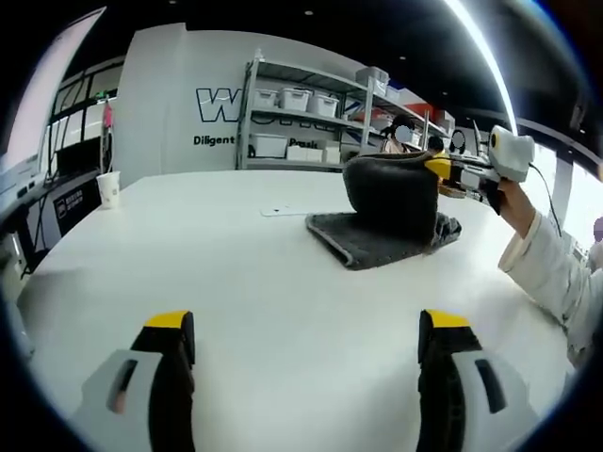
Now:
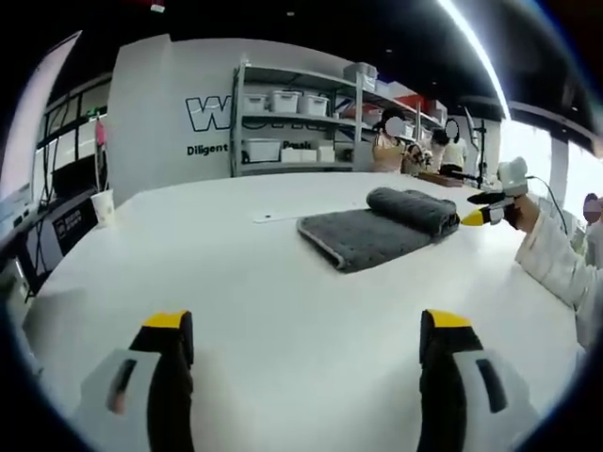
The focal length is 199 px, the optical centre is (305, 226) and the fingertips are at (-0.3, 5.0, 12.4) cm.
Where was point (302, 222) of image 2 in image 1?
[311, 219]
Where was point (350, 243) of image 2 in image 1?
[358, 243]
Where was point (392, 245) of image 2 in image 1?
[397, 247]
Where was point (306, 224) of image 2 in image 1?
[315, 221]
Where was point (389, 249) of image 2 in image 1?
[394, 251]
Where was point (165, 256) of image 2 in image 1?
[170, 242]
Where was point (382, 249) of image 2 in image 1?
[387, 250]
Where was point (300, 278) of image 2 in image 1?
[308, 273]
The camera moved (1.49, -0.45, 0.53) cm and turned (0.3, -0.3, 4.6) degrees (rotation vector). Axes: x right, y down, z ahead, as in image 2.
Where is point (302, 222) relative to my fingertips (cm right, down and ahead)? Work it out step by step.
Same point in image 1: (311, 219)
Lens distortion: too large to triangulate
Depth ≈ 33.0 cm
Right of the camera ≈ -0.4 cm
Down from the camera ≈ -0.5 cm
Offset = (right, down, depth) - fingertips = (-0.4, -0.5, 33.0) - (-0.3, 5.0, 12.4) = (-0.1, -5.5, 20.6) cm
Would closing now pinch that exact spot? no
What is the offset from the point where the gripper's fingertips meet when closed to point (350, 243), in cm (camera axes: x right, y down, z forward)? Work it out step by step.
Same point in image 1: (358, 243)
Lens distortion: small
Without the rotation = (358, 243) rotated by (-0.3, 0.3, -4.6) degrees = (360, 240)
Shift in x = 360 - 350 = 10 px
Pixels from centre = 360 - 305 = 55 px
Depth = (focal length × move right - pixels from centre × move ahead) / shift = (199 × 1.49 - 55 × 0.53) / 10 = (296.51 - 29.15) / 10 = 267.36 / 10 = 26.7 cm
Right of the camera ≈ 6.2 cm
Down from the camera ≈ 2.5 cm
Offset = (right, down, depth) - fingertips = (6.2, 2.5, 26.7) - (-0.3, 5.0, 12.4) = (6.5, -2.5, 14.3) cm
Would closing now pinch that exact spot? no
